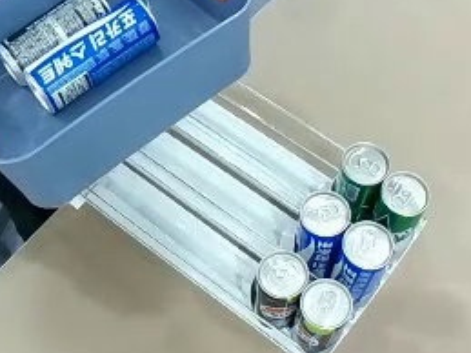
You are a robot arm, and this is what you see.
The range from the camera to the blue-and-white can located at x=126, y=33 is 604 millimeters.
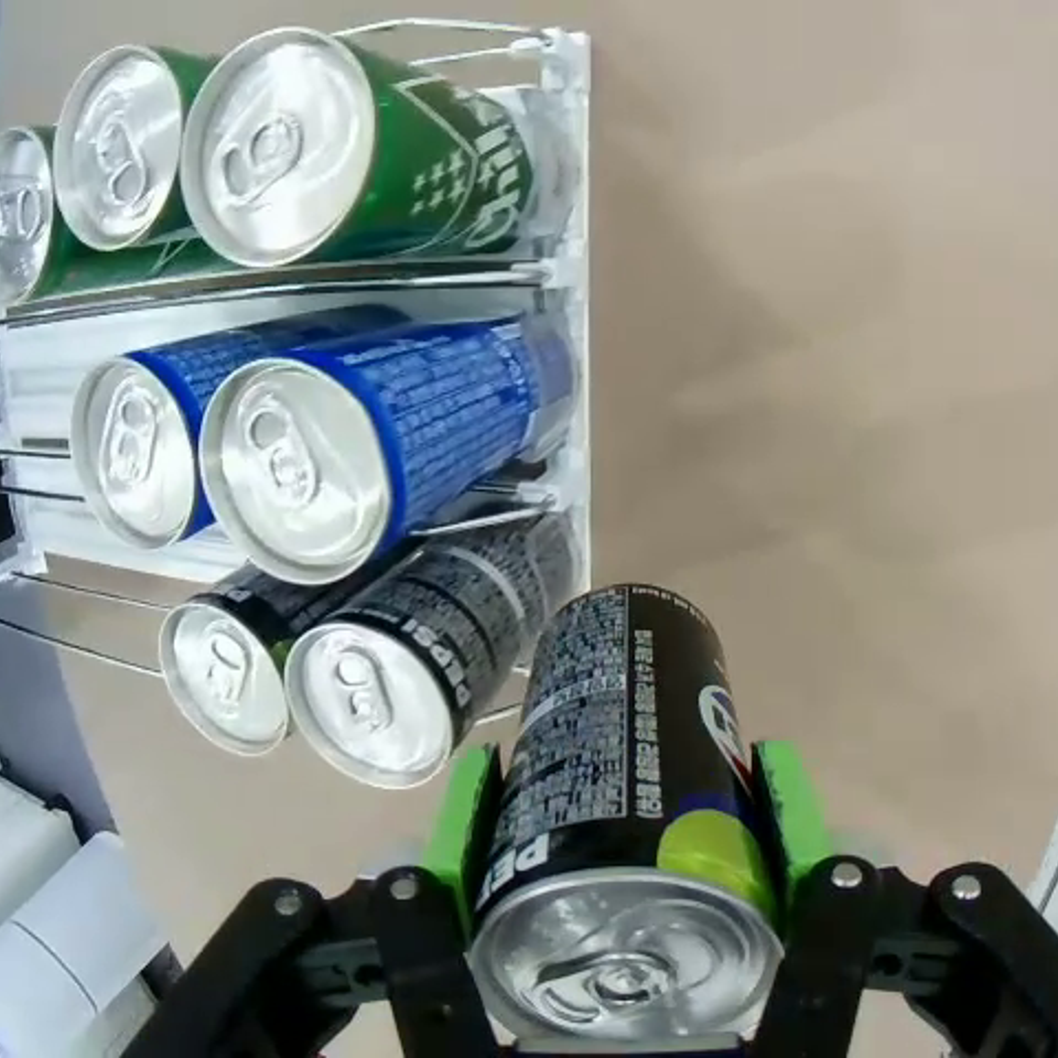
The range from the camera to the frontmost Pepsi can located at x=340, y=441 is 161 millimeters.
